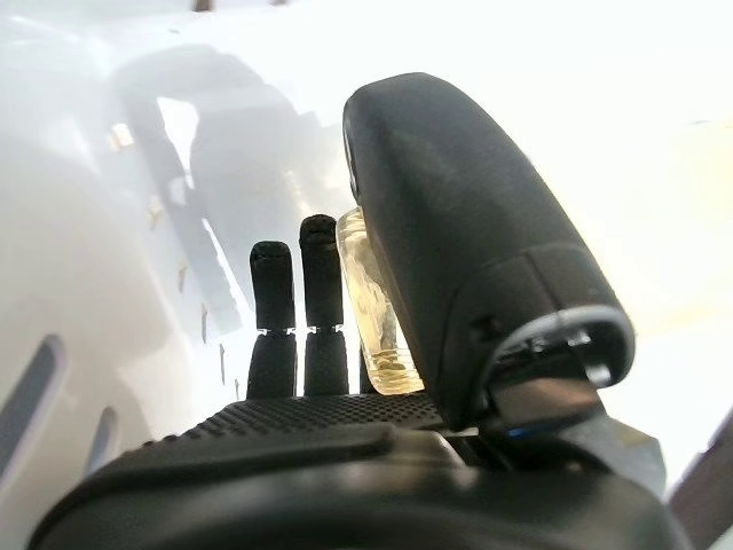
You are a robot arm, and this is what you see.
Prompt: Give an estimate of the distance between the surface at <702, 264> and the surface at <698, 287>. Report lengths in cm.
Response: about 1.7 cm

Prompt: Please report the distance between the lens and the surface at <710, 288>. Report lengths in cm.
Response: about 23.2 cm

Prompt: Say the depth of the surface at <710, 267>. Report lengths in cm.
Response: about 22.8 cm

Prompt: I want to know how far the surface at <698, 287> is from the camera. Report lengths in cm.
Response: about 23.7 cm

Prompt: I want to know how far the surface at <710, 288> is from the surface at <710, 267>. Report lengths in cm.
Response: about 1.5 cm

Prompt: From the camera's point of view, is the surface at <702, 264> more than 10 cm away? (Y/N)
Response: Y

